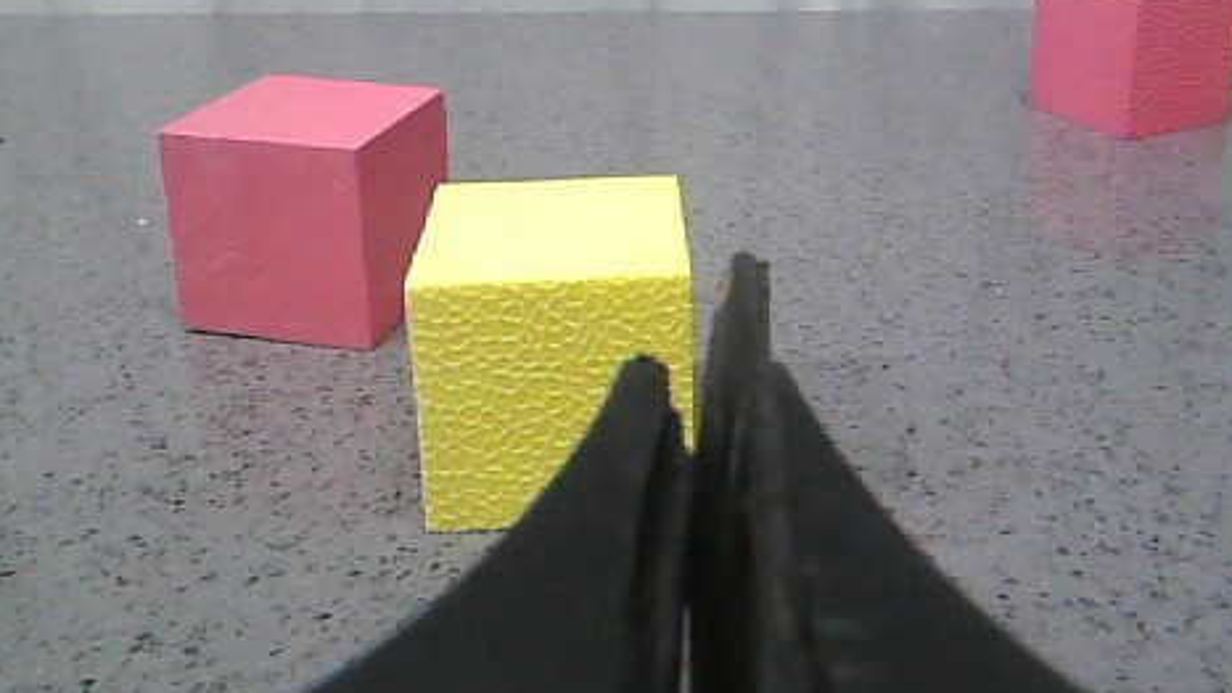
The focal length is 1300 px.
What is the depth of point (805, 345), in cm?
37.1
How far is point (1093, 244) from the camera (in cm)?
43.8
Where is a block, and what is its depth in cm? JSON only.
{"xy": [300, 178], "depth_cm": 35.4}
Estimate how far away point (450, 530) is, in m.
0.287
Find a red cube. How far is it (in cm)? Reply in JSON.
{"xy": [1132, 43], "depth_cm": 52.8}
